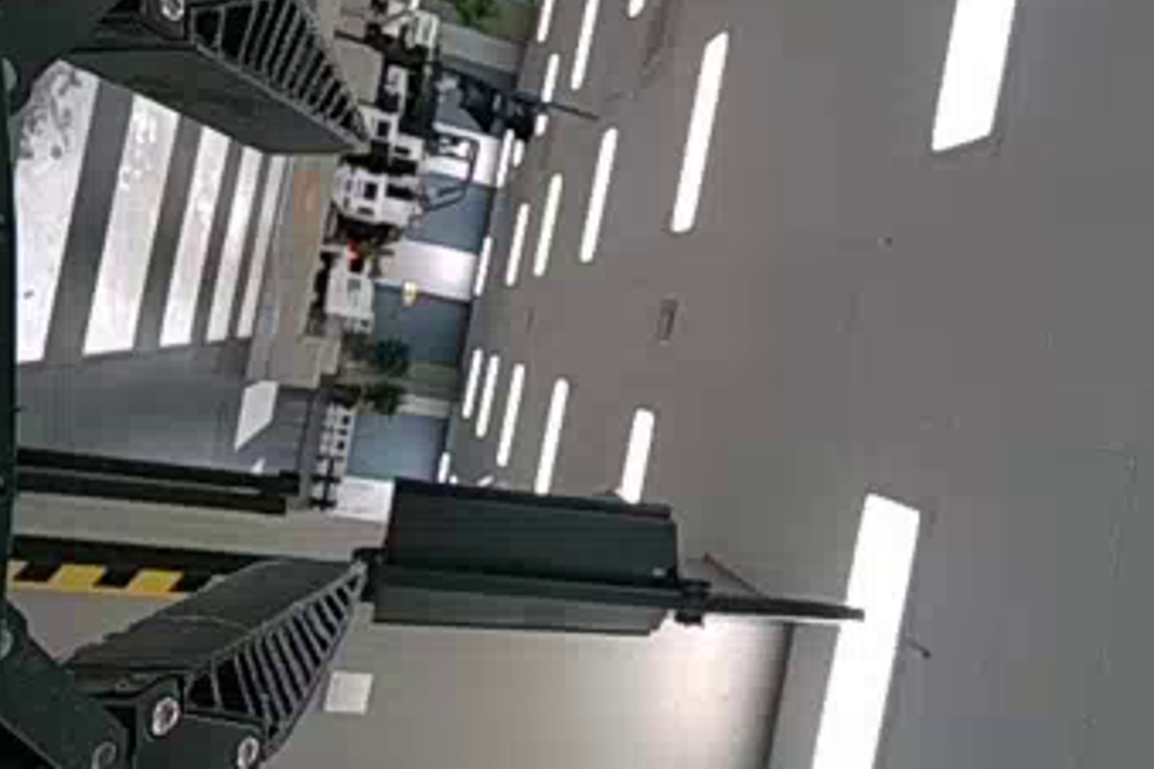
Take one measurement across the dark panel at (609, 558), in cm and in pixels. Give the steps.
Physical size ≈ 32.2 cm
Edges: (606, 631), (613, 499)
Size in the image = sqrt((613 - 606)^2 + (631 - 499)^2) = 132 px
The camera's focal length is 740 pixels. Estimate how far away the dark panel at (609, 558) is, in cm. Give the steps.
Depth = focal length * physical size / size in the image = 740 * 32.2 / 132 = 180.5 cm
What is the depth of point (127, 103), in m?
2.613
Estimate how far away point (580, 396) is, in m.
5.971
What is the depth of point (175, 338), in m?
3.722
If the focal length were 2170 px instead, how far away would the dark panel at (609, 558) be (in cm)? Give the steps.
Depth = focal length * physical size / size in the image = 2170 * 32.2 / 132 = 529.3 cm
